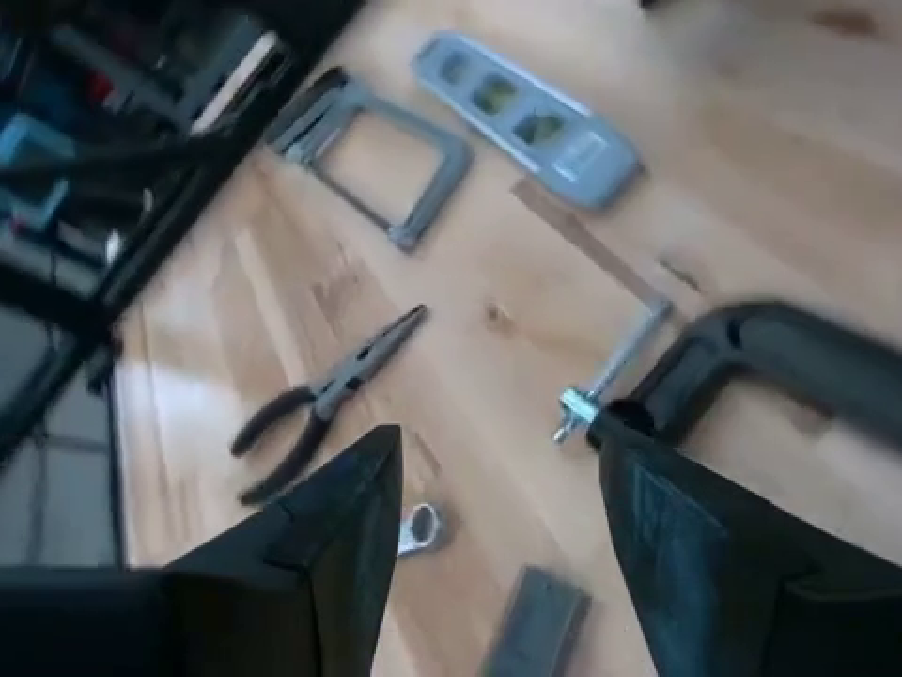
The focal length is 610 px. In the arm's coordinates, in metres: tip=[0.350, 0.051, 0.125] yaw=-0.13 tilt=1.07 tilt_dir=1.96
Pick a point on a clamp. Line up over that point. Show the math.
Clamp: at (820, 377)
Spot straight below the gripper: (754, 547)
Offset right in the image ≈ 0.033 m
Offset up in the image ≈ 0.046 m
Image right, in the arm's axes = (cos(yaw), sin(yaw)) = (cos(-0.13), sin(-0.13)) = (0.992, -0.130)
Image up, in the arm's axes = (-sin(yaw), cos(yaw)) = (0.130, 0.992)
Move = offset right × image right + offset up × image up = 0.033 × (0.992, -0.130) + 0.046 × (0.130, 0.992) = (0.039, 0.041) m
New position = tip + move = (0.350, 0.051) + (0.039, 0.041) = (0.389, 0.092) m
Distance to move = √(0.039² + 0.041²) = 0.057 m
Lined up already (within 0.02 m)? 0.057 ≥ 0.02, so no
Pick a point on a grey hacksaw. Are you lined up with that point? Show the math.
Grey hacksaw: at (378, 160)
Spot straight below the gripper: (754, 547)
Offset right in the image ≈ -0.183 m
Offset up in the image ≈ 0.281 m
Image right, in the arm's axes = (cos(yaw), sin(yaw)) = (cos(-0.13), sin(-0.13)) = (0.992, -0.130)
Image up, in the arm's axes = (-sin(yaw), cos(yaw)) = (0.130, 0.992)
Move = offset right × image right + offset up × image up = -0.183 × (0.992, -0.130) + 0.281 × (0.130, 0.992) = (-0.145, 0.303) m
New position = tip + move = (0.350, 0.051) + (-0.145, 0.303) = (0.205, 0.354) m
Distance to move = √((-0.145)² + 0.303²) = 0.336 m
Lined up (within 0.02 m)? 0.336 ≥ 0.02, so no
